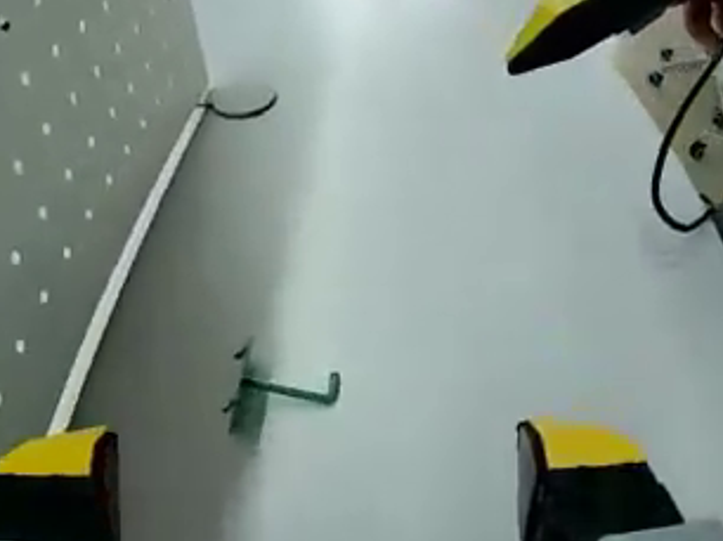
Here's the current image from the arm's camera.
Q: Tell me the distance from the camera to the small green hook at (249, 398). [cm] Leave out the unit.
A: 21.2
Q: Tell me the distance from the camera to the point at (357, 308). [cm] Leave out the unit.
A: 24.2
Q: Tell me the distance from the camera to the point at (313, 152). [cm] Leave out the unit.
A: 32.0
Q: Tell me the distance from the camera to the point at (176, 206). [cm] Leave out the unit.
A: 29.2
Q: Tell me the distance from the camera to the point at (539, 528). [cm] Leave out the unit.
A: 7.8
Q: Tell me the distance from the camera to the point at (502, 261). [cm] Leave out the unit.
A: 25.7
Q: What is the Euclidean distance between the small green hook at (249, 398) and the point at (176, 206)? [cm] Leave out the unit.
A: 14.1
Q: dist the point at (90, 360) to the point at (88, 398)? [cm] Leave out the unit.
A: 2.1
